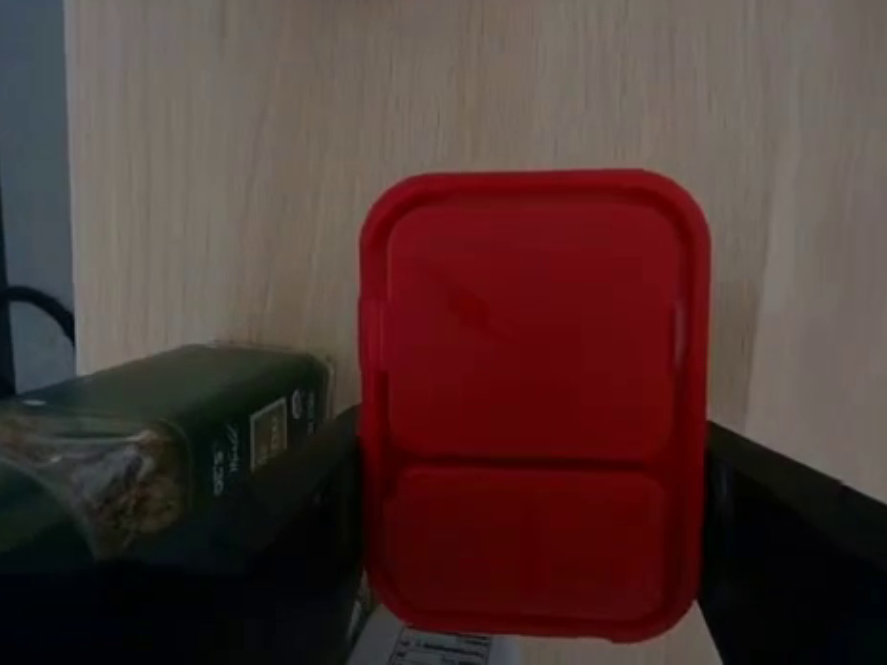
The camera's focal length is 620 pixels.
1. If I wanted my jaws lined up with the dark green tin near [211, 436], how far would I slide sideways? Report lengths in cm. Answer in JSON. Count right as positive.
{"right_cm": -5.3}
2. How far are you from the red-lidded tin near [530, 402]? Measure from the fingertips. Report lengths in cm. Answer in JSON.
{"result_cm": 3.0}
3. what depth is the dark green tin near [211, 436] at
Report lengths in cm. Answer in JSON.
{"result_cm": 10.6}
